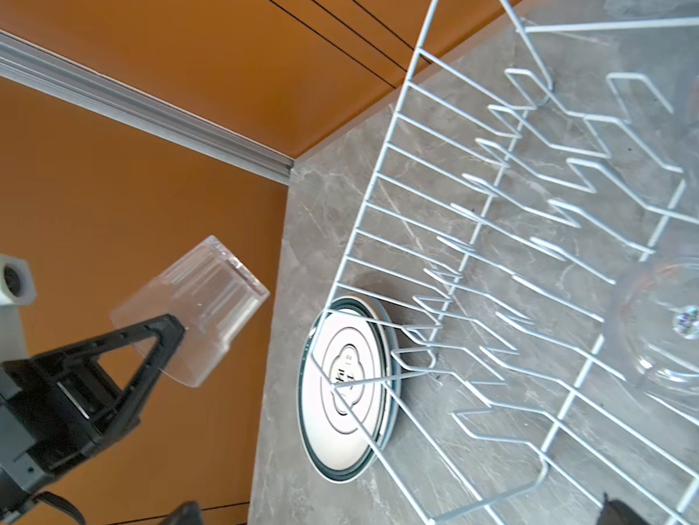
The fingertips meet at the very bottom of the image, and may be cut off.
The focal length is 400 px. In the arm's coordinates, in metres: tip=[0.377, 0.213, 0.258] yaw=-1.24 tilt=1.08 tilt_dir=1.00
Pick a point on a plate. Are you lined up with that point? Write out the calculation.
Plate: at (349, 343)
Where the gripper would land if it went straight down: (683, 462)
Error right in the picture ~ -0.323 m
Error up in the picture ~ 0.111 m
Picture right, in the arm's axes = (cos(yaw), sin(yaw)) = (cos(-1.24), sin(-1.24)) = (0.325, -0.946)
Picture up, in the arm's axes = (-sin(yaw), cos(yaw)) = (0.946, 0.325)
Move = error right * picture right + error up * picture up = -0.323 * (0.325, -0.946) + 0.111 * (0.946, 0.325) = (0.000, 0.342) m
Goal = tip + move = (0.377, 0.213) + (0.000, 0.342) = (0.377, 0.555) m
Distance to move = sqrt(0.000**2 + 0.342**2) = 0.342 m
Lined up (within 0.02 m)? 0.342 >= 0.02, so no
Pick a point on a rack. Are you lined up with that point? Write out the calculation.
Rack: at (526, 191)
Where the gripper would land if it went straight down: (683, 462)
Error right in the picture ~ -0.089 m
Error up in the picture ~ 0.216 m
Picture right, in the arm's axes = (cos(yaw), sin(yaw)) = (cos(-1.24), sin(-1.24)) = (0.325, -0.946)
Picture up, in the arm's axes = (-sin(yaw), cos(yaw)) = (0.946, 0.325)
Move = error right * picture right + error up * picture up = -0.089 * (0.325, -0.946) + 0.216 * (0.946, 0.325) = (0.175, 0.154) m
Goal = tip + move = (0.377, 0.213) + (0.175, 0.154) = (0.552, 0.367) m
Distance to move = sqrt(0.175**2 + 0.154**2) = 0.233 m
Lined up (within 0.02 m)? 0.233 >= 0.02, so no
